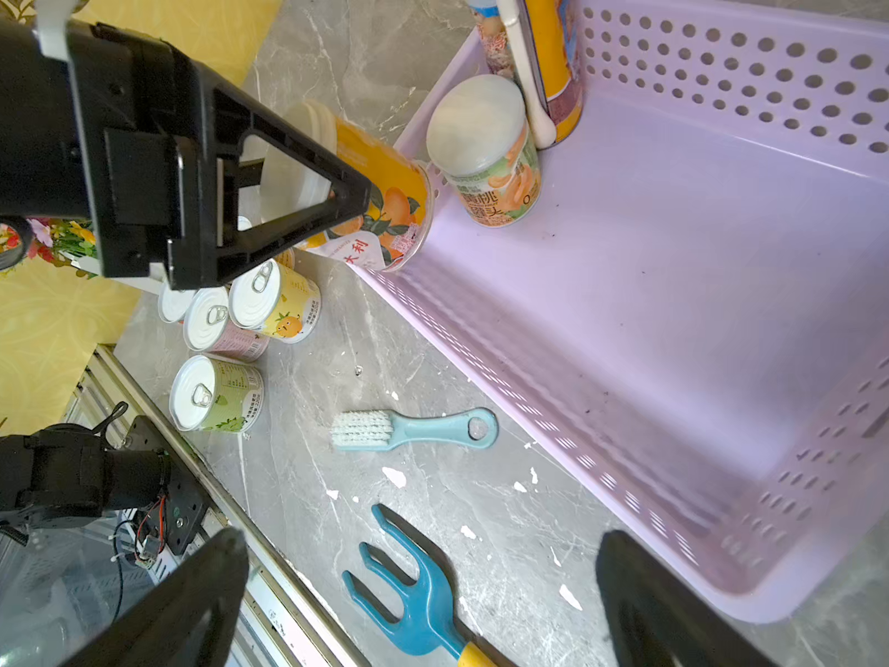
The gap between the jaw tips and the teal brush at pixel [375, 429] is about 10 inches.
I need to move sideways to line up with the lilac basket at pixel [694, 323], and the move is 8 inches to the right.
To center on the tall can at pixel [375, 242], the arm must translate left.
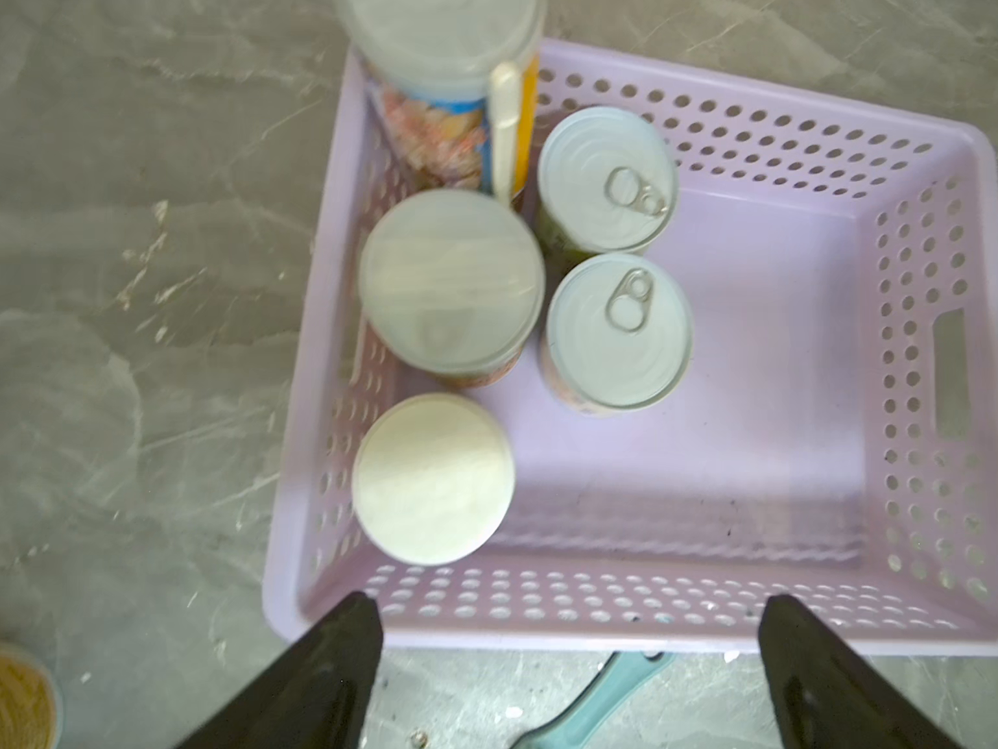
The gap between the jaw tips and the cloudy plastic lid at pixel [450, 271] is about 5 inches.
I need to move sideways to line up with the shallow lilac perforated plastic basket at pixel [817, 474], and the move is 7 inches to the right.
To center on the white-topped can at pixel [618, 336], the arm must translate right.
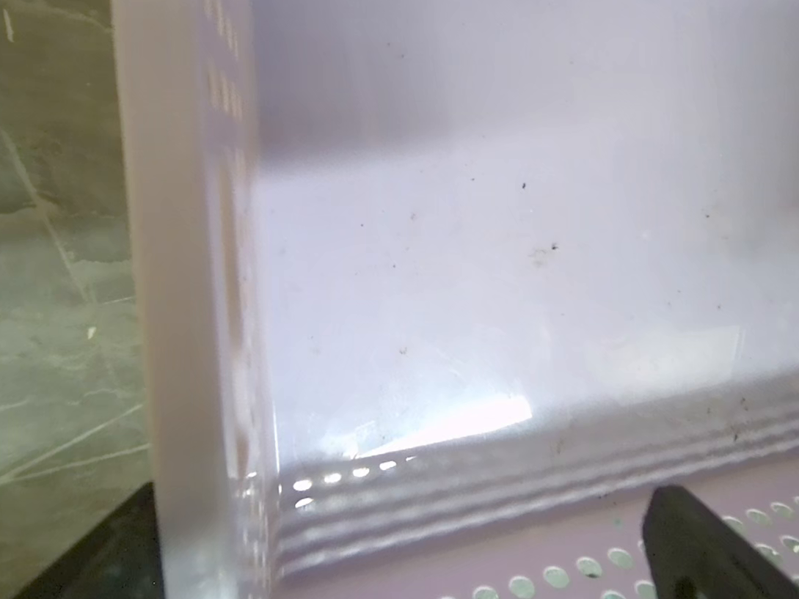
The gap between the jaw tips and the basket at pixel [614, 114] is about 6 inches.
